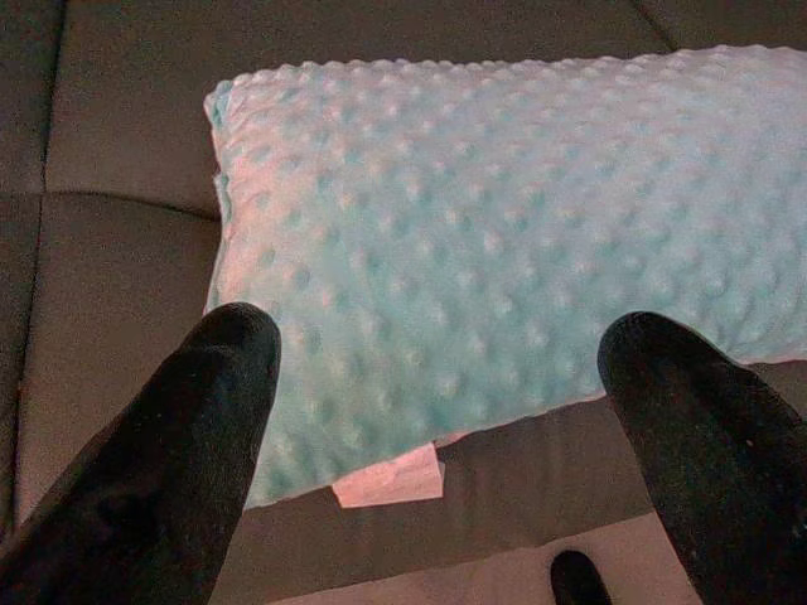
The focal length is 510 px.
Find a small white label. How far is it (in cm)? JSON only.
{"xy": [391, 477], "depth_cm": 21.1}
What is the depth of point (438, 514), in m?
0.269
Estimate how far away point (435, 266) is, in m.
0.202
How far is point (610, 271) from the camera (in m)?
0.215
